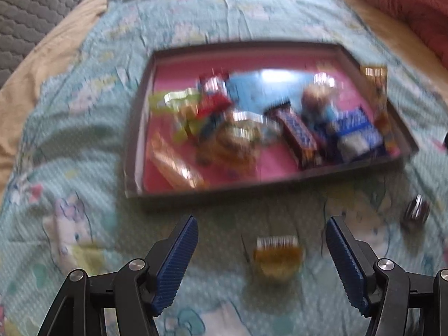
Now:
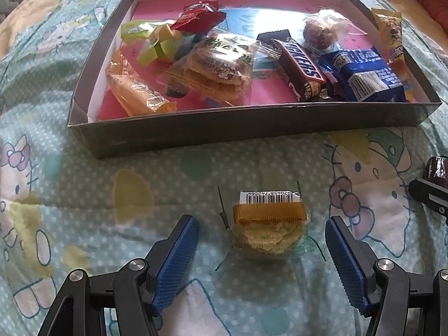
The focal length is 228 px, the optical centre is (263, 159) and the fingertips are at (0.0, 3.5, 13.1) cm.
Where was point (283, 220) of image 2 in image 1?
[286, 255]
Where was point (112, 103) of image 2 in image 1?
[155, 174]
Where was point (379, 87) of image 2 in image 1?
[361, 149]
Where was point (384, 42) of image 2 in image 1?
[371, 98]
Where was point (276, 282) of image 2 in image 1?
[283, 299]
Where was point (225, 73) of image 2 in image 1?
[241, 154]
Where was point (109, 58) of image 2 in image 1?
[143, 129]
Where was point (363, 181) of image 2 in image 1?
[348, 223]
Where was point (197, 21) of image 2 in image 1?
[216, 108]
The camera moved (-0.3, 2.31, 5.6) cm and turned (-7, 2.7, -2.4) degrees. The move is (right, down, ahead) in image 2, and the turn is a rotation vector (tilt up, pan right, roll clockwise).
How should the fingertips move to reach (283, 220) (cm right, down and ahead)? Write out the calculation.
Match in image 1: (286, 255)
Lens distortion: too large to triangulate
Depth ~ 10.8 cm
Right of the camera = (x - centre x) * depth / focal length = (283 - 263) * 10.8 / 228 = 0.9 cm
Down from the camera = (y - centre y) * depth / focal length = (220 - 159) * 10.8 / 228 = 2.9 cm
Offset = (right, down, depth) - fingertips = (0.9, 2.9, 10.8) - (0.0, 3.5, 13.1) = (0.9, -0.6, -2.3) cm
Between the fingers? maybe
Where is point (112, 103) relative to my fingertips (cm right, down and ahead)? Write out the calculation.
Match in image 1: (155, 174)
Lens distortion: too large to triangulate
Depth ~ 13.5 cm
Right of the camera ~ -11.0 cm
Down from the camera ~ -4.1 cm
Offset = (right, down, depth) - fingertips = (-11.0, -4.1, 13.5) - (0.0, 3.5, 13.1) = (-11.0, -7.6, 0.4) cm
Between the fingers? no
